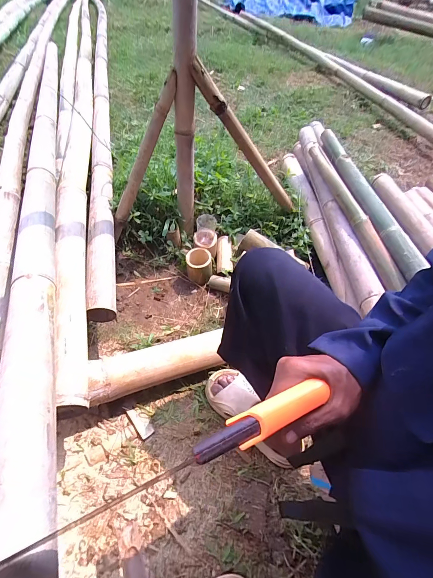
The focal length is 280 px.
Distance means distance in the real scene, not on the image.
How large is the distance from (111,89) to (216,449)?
194.3 cm

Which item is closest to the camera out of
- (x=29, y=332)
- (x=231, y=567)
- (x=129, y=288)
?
(x=29, y=332)

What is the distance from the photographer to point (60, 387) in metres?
0.538

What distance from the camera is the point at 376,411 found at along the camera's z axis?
0.303 metres

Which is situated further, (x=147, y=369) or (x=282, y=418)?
(x=147, y=369)

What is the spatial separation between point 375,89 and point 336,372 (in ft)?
6.677

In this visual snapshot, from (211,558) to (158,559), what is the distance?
3.84 inches

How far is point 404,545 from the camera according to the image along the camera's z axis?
0.215 meters

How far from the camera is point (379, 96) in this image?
5.374ft

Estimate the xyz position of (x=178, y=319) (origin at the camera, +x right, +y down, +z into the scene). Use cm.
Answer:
(-11.5, 9.0, 85.6)

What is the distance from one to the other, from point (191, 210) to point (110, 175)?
30.8 cm

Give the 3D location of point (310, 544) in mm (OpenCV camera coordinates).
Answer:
(179, 484, 541)

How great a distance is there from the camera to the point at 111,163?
3.356 feet

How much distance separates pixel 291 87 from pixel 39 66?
148.8cm

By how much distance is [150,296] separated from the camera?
90.2 centimetres

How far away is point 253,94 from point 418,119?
2.999 feet

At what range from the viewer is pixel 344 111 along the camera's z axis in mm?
1604

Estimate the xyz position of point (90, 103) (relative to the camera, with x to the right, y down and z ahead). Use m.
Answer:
(-0.572, -0.837, 1.289)

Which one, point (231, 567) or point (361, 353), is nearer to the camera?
point (361, 353)

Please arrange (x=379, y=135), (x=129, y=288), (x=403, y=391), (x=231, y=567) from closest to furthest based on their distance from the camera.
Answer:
(x=403, y=391), (x=231, y=567), (x=129, y=288), (x=379, y=135)

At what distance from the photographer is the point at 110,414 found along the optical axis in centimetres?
65.6

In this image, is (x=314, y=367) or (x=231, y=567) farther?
(x=231, y=567)

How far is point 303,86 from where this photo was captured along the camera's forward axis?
1.735 m
